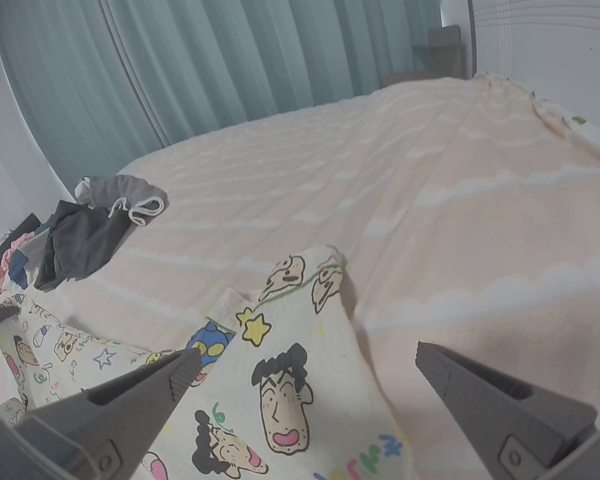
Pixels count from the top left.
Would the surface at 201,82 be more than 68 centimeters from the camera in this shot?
yes
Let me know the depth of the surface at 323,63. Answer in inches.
38.5 inches
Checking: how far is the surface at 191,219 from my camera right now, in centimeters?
40.0 centimeters
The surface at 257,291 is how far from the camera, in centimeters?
22.1 centimeters
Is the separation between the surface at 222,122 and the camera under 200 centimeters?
yes
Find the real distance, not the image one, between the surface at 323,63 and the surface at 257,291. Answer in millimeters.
1218 millimeters
